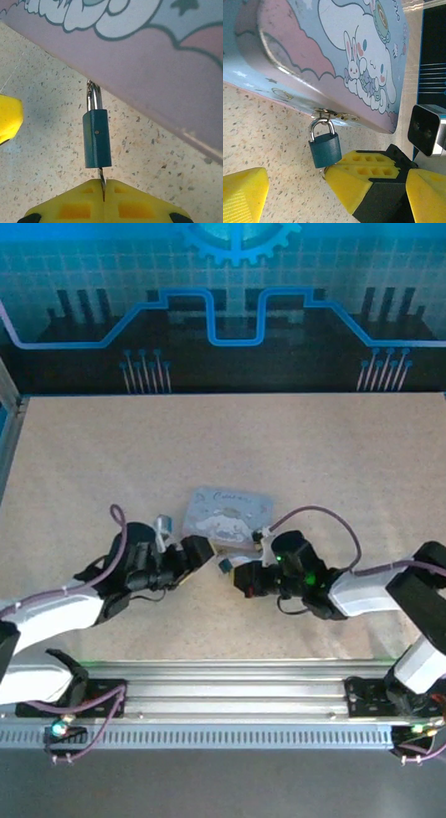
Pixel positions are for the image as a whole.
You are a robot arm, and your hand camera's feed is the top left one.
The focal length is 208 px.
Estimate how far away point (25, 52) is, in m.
0.27
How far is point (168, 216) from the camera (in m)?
0.06
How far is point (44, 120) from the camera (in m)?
0.21
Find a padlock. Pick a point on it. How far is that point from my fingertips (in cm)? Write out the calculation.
Where the fingertips would meet: at (104, 190), depth ≈ 9.3 cm
Padlock: at (96, 138), depth ≈ 8.6 cm
Forward = object depth - fingertip depth = 8.6 - 9.3 = -0.7 cm
Right of the fingertips ≈ -0.3 cm
Down from the fingertips ≈ -2.4 cm
Straight-line distance = √(forward² + right² + down²) = √((-0.7)² + (-0.3)² + (-2.4)²) = 2.5 cm
